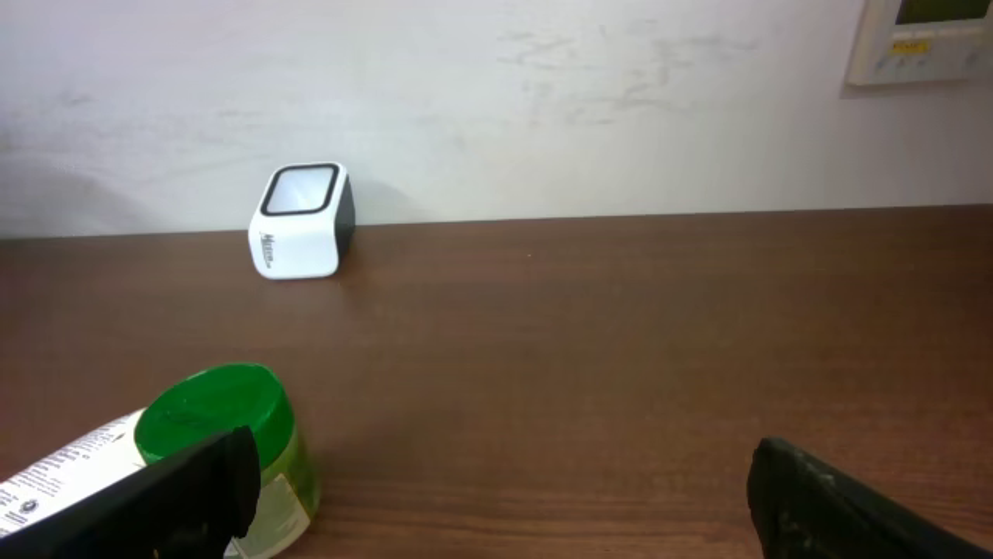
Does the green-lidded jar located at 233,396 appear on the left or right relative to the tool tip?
Left.
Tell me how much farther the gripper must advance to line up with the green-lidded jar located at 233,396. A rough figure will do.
13 cm.
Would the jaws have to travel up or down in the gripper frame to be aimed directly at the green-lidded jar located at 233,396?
Down.
